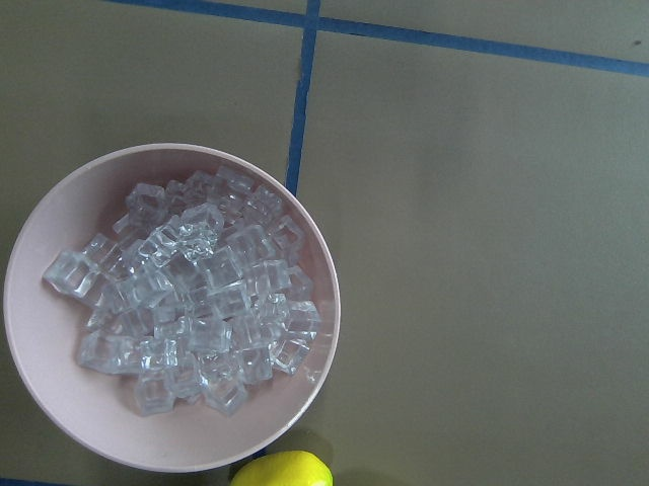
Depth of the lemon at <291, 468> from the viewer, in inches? 14.0in.
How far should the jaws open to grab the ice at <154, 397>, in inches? 1.0in.
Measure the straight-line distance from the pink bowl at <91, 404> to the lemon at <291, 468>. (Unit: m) 0.151m.
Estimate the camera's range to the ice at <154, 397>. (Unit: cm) 33.5cm.
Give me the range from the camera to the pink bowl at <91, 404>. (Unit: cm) 31.4cm.
